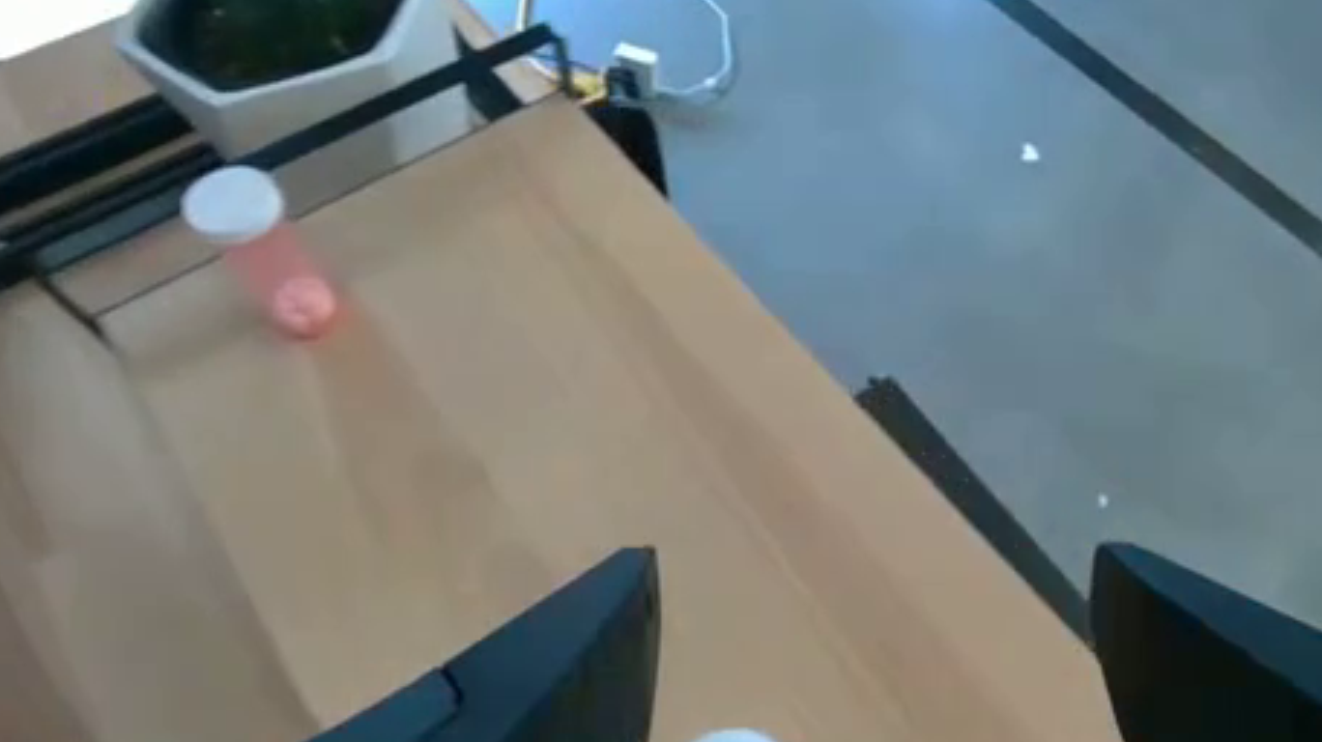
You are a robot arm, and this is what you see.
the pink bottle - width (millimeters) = 24
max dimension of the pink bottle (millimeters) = 63
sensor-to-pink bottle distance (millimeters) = 288
